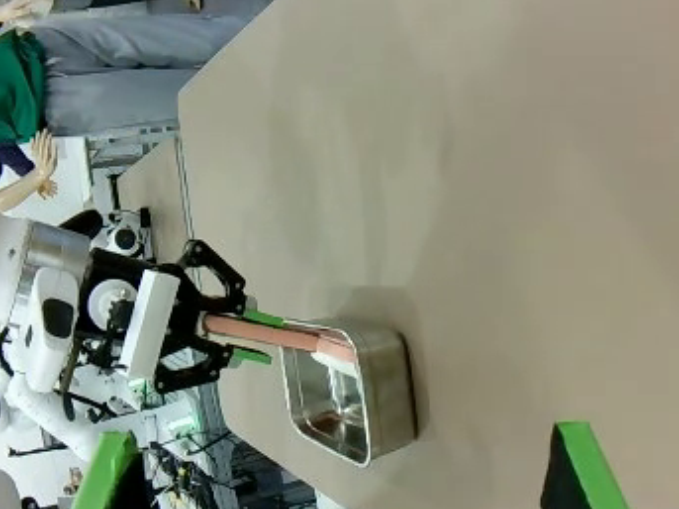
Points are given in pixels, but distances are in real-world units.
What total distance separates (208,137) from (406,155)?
0.539 m

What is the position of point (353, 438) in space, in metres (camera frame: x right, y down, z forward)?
(0.013, 0.182, 0.698)

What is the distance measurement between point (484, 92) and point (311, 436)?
1.331 feet

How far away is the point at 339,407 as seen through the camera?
763 mm

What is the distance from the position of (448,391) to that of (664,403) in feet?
0.742

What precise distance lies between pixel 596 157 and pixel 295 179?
44.0 cm

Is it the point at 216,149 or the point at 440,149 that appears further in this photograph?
the point at 216,149

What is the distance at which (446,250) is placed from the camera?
558 mm

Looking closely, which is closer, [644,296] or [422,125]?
[644,296]

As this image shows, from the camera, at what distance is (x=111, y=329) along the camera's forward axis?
0.504 m

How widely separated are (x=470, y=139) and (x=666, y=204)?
0.584 ft

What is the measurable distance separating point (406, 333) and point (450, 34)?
0.858 ft

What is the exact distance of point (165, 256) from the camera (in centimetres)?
252.5

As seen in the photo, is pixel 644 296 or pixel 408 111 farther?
pixel 408 111

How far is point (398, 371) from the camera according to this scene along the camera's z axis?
0.617 metres

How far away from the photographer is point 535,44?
0.433 m

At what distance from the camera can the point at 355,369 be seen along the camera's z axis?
23.42 inches

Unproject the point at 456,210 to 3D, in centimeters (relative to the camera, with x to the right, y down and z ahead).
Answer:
(8.8, -3.3, 53.7)

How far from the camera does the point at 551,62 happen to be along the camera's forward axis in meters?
0.424

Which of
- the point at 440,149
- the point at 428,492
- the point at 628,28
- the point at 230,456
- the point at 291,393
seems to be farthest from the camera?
the point at 230,456

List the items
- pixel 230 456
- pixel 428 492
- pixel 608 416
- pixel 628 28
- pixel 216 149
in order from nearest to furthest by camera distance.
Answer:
pixel 628 28, pixel 608 416, pixel 428 492, pixel 216 149, pixel 230 456

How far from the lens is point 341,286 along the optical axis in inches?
28.74

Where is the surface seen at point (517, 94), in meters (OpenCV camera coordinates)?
(0.117, -0.106, 0.459)
